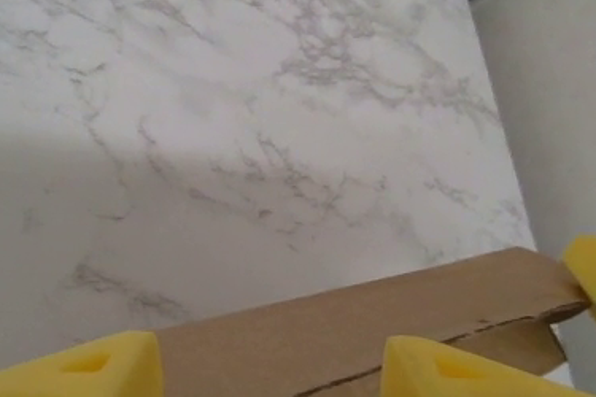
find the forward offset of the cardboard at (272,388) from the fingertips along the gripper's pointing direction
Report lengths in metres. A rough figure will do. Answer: The cardboard at (272,388) is 0.05 m ahead.
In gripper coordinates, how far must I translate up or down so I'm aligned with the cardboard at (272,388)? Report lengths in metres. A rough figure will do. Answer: It's 0.06 m down in the gripper's frame.
